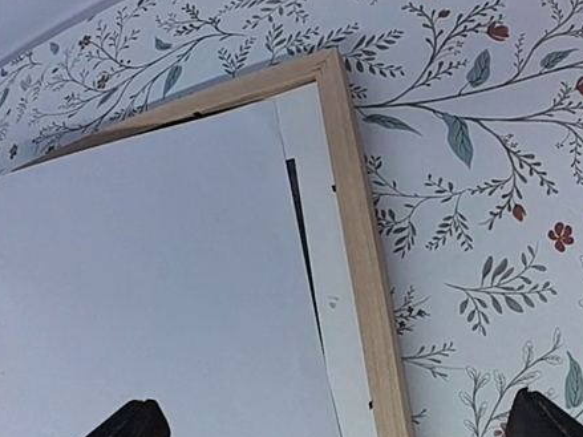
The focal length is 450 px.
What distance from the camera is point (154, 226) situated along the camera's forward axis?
0.309m

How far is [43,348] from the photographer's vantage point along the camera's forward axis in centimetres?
30.0

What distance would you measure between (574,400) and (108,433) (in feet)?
0.841

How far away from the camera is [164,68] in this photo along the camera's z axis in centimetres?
38.0

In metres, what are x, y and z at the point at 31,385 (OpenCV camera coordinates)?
(-0.200, 0.128, 0.293)

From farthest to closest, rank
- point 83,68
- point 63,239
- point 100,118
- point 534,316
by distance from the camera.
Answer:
point 83,68 > point 100,118 > point 63,239 > point 534,316

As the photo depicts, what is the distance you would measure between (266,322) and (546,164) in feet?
0.667

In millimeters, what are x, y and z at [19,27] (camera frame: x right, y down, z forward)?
(-351, -235, 470)

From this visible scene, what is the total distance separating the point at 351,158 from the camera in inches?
10.81

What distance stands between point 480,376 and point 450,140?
0.151 m

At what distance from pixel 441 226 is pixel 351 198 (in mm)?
59

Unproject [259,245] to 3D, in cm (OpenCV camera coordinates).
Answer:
(-2.1, 1.7, 29.2)

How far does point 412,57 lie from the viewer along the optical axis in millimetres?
298

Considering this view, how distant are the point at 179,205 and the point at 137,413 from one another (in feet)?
0.756

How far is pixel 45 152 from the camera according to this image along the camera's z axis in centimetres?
42.1

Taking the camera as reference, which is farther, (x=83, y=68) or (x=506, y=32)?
(x=83, y=68)

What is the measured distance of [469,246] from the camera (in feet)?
0.858

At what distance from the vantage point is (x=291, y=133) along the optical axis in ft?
0.977

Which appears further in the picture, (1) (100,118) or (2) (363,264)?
(1) (100,118)

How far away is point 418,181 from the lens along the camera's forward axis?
28.1cm

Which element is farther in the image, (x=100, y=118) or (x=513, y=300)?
(x=100, y=118)

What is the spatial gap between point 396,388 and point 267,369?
3.21 inches

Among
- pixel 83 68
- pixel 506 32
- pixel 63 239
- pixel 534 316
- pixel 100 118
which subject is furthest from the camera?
pixel 83 68
